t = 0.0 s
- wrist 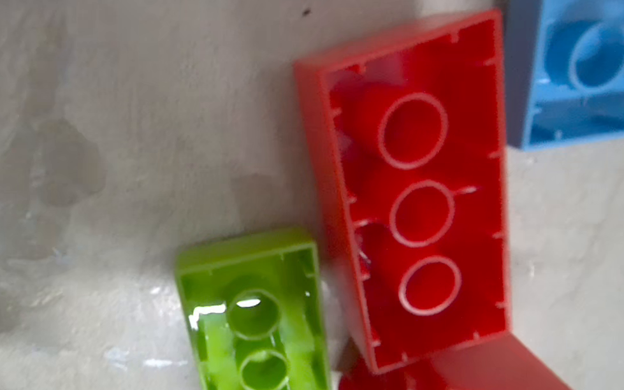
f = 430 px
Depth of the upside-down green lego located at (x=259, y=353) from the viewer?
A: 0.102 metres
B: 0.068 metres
A: 0.102 metres
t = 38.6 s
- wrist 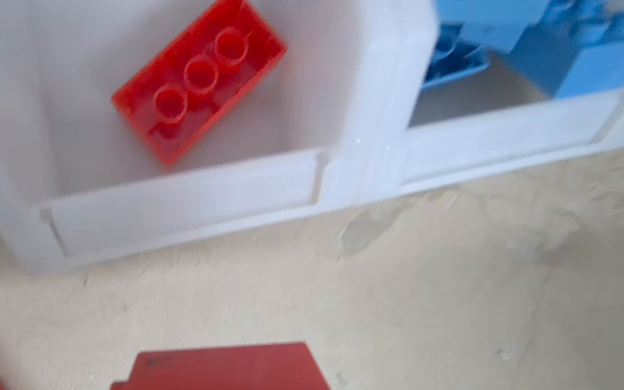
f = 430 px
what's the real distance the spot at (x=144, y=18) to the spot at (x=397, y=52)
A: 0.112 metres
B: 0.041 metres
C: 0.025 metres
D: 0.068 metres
A: 0.112 metres
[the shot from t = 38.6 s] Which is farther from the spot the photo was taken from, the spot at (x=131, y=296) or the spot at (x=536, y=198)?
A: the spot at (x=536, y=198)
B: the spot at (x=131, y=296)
A: the spot at (x=536, y=198)
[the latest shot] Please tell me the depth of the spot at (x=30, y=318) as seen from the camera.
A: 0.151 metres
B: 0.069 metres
A: 0.151 metres
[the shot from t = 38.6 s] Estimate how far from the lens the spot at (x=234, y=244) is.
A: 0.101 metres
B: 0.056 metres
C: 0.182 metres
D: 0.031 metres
C: 0.182 metres
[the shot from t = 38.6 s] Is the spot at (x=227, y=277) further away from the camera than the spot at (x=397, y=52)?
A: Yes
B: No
A: Yes
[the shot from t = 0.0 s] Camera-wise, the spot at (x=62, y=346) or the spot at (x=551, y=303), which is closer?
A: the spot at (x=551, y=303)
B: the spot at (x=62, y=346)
B: the spot at (x=62, y=346)
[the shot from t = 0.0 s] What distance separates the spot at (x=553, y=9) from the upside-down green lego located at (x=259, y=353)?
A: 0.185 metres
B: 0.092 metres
B: 0.092 metres
